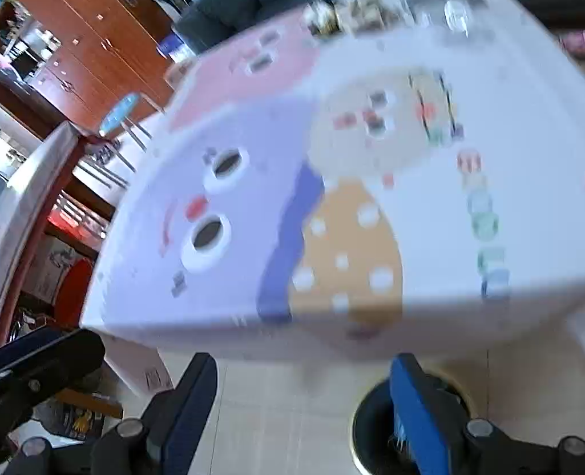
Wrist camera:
In the real scene, the spot at pixel [469, 268] and the spot at pixel [185, 123] are separated by 49.7cm, point to point.
Comparing the spot at pixel [469, 268] with the spot at pixel [185, 123], the nearer to the camera is the spot at pixel [469, 268].
The real-world distance between the spot at pixel [21, 419] and the spot at pixel [63, 125] is approximately 131.5cm.
The 3D distance between the spot at pixel [113, 100] and the spot at pixel [63, 265] comes to 160.0cm.
Judging by eye, the spot at pixel [63, 265] is 155.2cm from the camera.
